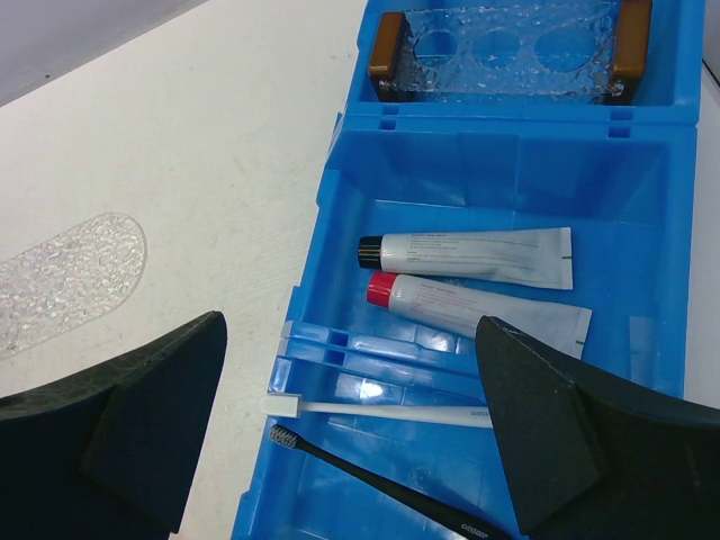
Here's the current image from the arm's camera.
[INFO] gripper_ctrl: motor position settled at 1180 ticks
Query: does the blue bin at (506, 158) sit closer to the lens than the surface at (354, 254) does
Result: yes
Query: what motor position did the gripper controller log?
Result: The log shows the motor position settled at 1180 ticks.
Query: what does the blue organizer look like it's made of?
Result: It looks like smooth, glossy molded plastic.
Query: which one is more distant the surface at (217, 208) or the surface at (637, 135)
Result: the surface at (217, 208)
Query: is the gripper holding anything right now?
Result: nothing, jaws are open
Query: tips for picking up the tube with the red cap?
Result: grip gently, avoid squeezing the body
